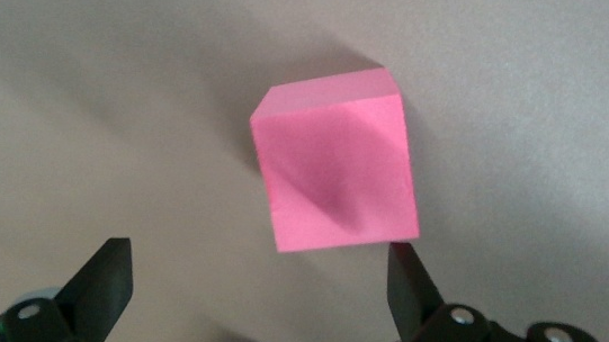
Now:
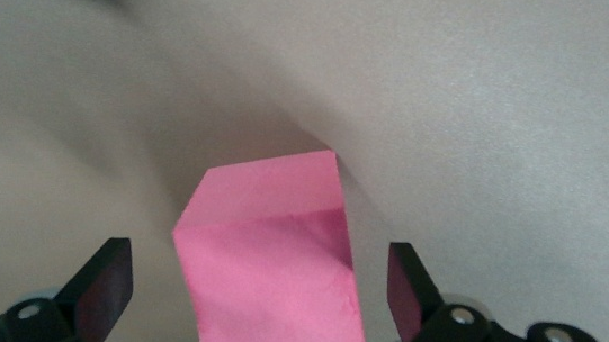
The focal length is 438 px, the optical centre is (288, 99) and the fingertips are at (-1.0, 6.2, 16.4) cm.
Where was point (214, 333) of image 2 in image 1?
[284, 210]
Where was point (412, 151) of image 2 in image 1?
[459, 67]
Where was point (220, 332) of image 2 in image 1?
[288, 209]
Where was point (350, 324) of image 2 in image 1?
[405, 204]
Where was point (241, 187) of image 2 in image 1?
[304, 92]
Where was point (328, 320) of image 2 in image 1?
[385, 199]
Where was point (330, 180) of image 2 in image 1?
[385, 83]
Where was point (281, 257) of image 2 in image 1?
[343, 141]
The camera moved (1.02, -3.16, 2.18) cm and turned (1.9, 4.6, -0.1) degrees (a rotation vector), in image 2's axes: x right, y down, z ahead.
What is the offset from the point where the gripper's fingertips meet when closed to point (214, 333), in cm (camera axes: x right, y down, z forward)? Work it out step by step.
Same point in image 1: (284, 210)
Lens distortion: small
Without the rotation = (284, 210) rotated by (-1.9, -4.6, 0.1) degrees = (248, 226)
Shift in y = 226 - 333 = -107 px
Pixels from centre = 226 - 99 = 127 px
Depth = (focal length * move down - pixels from centre * move ahead) / shift = (438 * (-3.16) - 127 * 2.18) / (-107) = (-1384.08 - 276.86) / (-107) = -1660.94 / (-107) = 15.5 cm
Right of the camera = (x - centre x) * depth / focal length = (214 - 288) * 15.5 / 438 = -2.6 cm
Down from the camera = (y - centre y) * depth / focal length = (333 - 99) * 15.5 / 438 = 8.3 cm
Offset = (right, down, depth) - fingertips = (-2.6, 8.3, 15.5) - (-1.0, 6.2, 16.4) = (-1.6, 2.1, -0.9) cm
Would the fingertips close on that exact spot? no
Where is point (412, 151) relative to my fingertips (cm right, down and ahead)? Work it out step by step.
Same point in image 1: (459, 67)
Lens distortion: small
Without the rotation = (459, 67) rotated by (-1.9, -4.6, 0.1) degrees = (419, 83)
Shift in y = 83 - 151 = -68 px
Pixels from centre = 83 - 99 = -16 px
Depth = (focal length * move down - pixels from centre * move ahead) / shift = (438 * (-3.16) - (-16) * 2.18) / (-68) = (-1384.08 - (-34.88)) / (-68) = -1349.2 / (-68) = 19.8 cm
Right of the camera = (x - centre x) * depth / focal length = (412 - 288) * 19.8 / 438 = 5.6 cm
Down from the camera = (y - centre y) * depth / focal length = (151 - 99) * 19.8 / 438 = 2.4 cm
Offset = (right, down, depth) - fingertips = (5.6, 2.4, 19.8) - (-1.0, 6.2, 16.4) = (6.6, -3.8, 3.4) cm
Would the fingertips close on that exact spot? no
